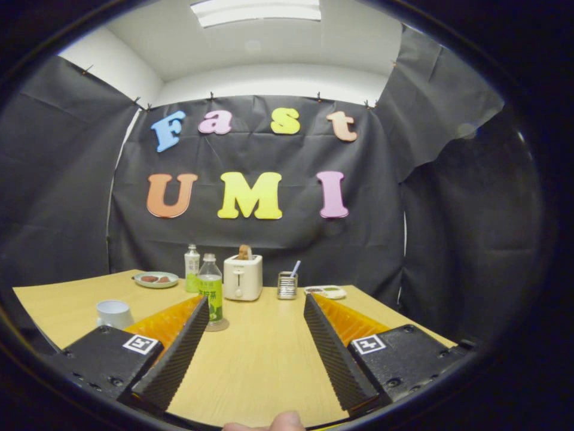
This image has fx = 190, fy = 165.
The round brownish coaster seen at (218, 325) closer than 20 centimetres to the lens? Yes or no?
No.
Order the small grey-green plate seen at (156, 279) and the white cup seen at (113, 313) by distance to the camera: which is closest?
The white cup.
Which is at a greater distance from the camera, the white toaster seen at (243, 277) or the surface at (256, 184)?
The surface at (256, 184).
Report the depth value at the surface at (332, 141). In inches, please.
42.6 inches.
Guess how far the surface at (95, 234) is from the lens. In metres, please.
0.717 metres.
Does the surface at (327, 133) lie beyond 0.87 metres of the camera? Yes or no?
Yes.
